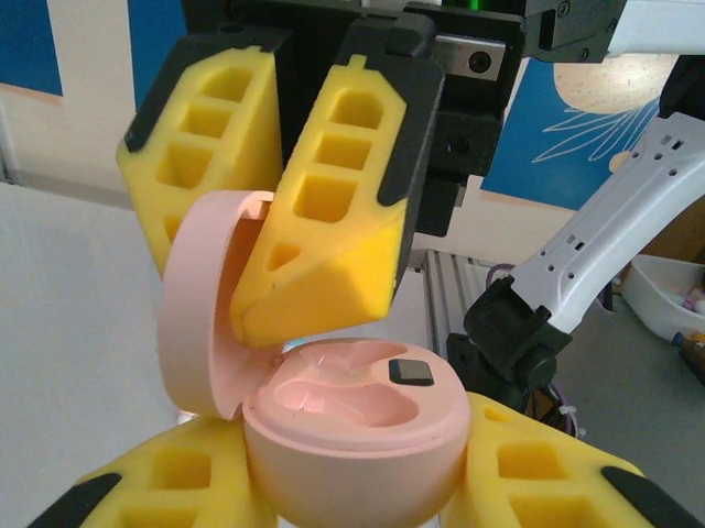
Prompt: From the camera, how far is the point at (599, 314)? Use centimetres.
Response: around 68.2 cm

Prompt: Estimate the camera's range to the point at (17, 127). Use centimetres.
Response: around 68.5 cm

Prompt: Distance between the point at (17, 127) and the point at (379, 43) please
Use centimetres.
Response: around 81.7 cm

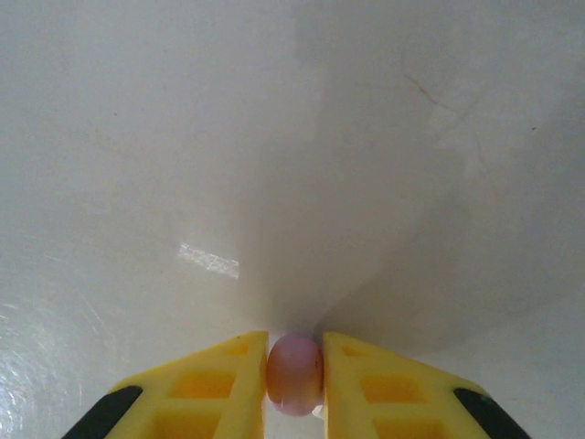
Prompt: From the camera, how far is the point at (104, 422)? Use centimetres.
Response: around 5.3 cm

Prompt: Estimate the camera's range to the point at (341, 389). Use centimetres.
Response: around 6.3 cm

Prompt: Distance between the point at (23, 344) and the point at (218, 370) please
Use centimetres.
Response: around 9.2 cm

